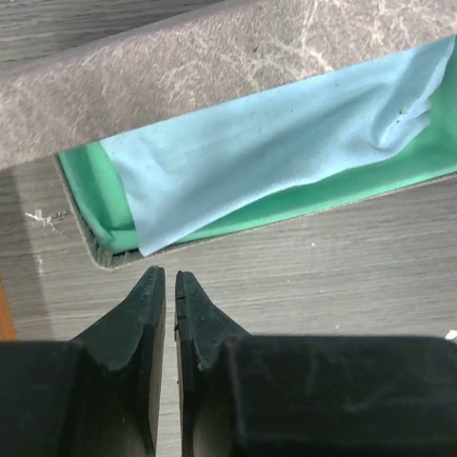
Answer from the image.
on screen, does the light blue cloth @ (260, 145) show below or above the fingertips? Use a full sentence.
The light blue cloth @ (260, 145) appears above the fingertips in the image.
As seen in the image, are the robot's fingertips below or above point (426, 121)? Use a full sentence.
The robot's fingertips appear below point (426, 121) in the image.
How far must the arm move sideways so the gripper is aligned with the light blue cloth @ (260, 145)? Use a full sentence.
Lining my fingers up with the light blue cloth takes a sideways move of 3.6 centimetres to the right.
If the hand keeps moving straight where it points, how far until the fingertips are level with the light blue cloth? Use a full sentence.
The approach depth from the fingertips to the light blue cloth is about 4.7 centimetres.
